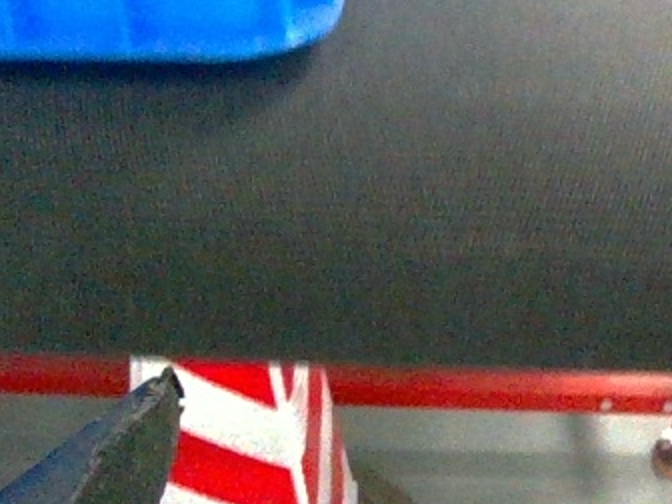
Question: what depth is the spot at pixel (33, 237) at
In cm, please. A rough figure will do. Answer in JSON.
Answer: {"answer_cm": 20}

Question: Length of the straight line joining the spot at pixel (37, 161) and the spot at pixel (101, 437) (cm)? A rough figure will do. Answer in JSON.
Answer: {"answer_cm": 13}

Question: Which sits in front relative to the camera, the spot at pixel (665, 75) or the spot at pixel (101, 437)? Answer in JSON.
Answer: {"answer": "spot at pixel (101, 437)"}

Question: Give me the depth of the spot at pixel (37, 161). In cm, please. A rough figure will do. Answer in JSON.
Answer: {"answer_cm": 21}

